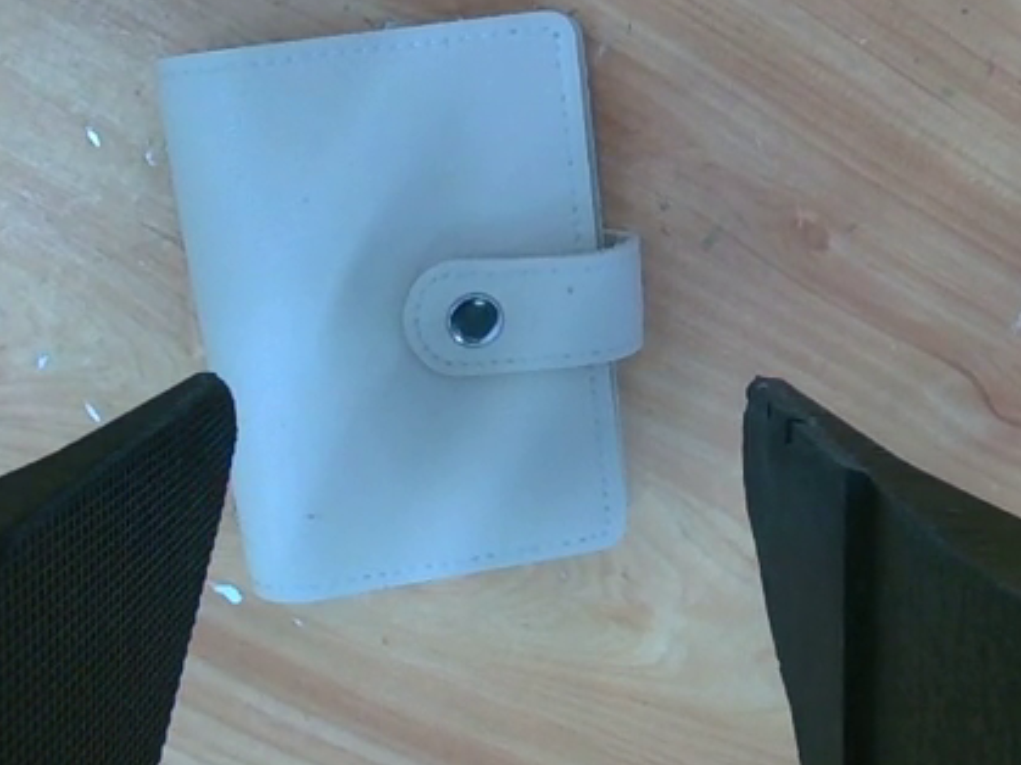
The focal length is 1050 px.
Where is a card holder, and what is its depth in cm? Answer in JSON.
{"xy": [413, 274], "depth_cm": 18.9}
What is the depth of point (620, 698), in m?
0.231
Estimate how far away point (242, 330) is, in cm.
18.9
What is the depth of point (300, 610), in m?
0.219
